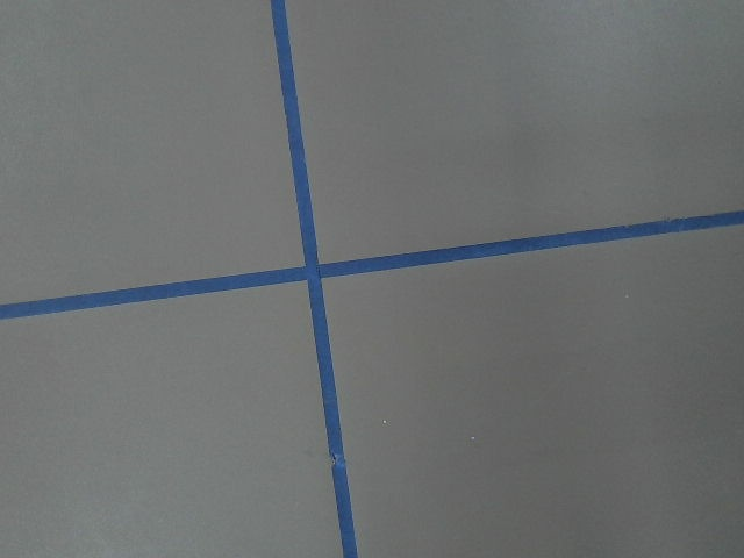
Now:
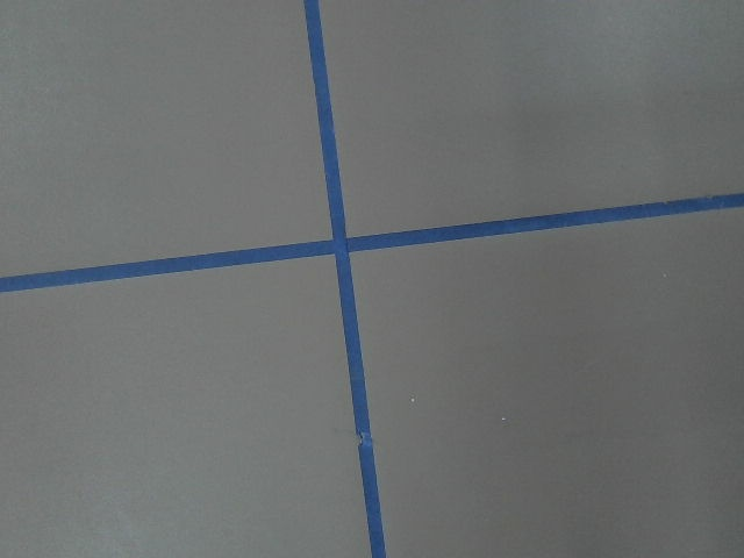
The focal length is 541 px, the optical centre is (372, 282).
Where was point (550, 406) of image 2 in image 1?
[518, 425]
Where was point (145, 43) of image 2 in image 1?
[120, 78]
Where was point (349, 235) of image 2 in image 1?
[321, 261]
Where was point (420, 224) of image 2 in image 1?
[389, 250]
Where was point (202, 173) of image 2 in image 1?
[177, 203]
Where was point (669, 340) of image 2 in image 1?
[632, 359]
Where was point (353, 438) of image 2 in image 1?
[327, 460]
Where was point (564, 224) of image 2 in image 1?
[529, 249]
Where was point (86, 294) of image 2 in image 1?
[63, 323]
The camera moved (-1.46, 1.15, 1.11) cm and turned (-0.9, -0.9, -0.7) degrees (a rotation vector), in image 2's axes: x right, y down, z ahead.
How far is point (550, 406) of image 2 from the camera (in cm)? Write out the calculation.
Match in image 1: (518, 425)
Lens distortion: small
With the camera's turn undone = (518, 425) rotated by (0.9, 0.9, 0.7) degrees = (525, 418)
Disparity in x = 525 - 550 = -25 px
Pixels from centre = 525 - 372 = 153 px
Depth = (focal length * move right - pixels from centre * move ahead) / disparity = (541 * (-1.46) - 153 * 1.11) / (-25) = (-789.86 - 169.83) / (-25) = -959.69 / (-25) = 38.4 cm
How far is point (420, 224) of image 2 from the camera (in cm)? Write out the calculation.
Match in image 1: (389, 250)
Lens distortion: small
With the camera's turn undone = (389, 250) rotated by (0.9, 0.9, 0.7) degrees = (398, 242)
Disparity in x = 398 - 420 = -22 px
Pixels from centre = 398 - 372 = 26 px
Depth = (focal length * move right - pixels from centre * move ahead) / disparity = (541 * (-1.46) - 26 * 1.11) / (-22) = (-789.86 - 28.86) / (-22) = -818.72 / (-22) = 37.2 cm
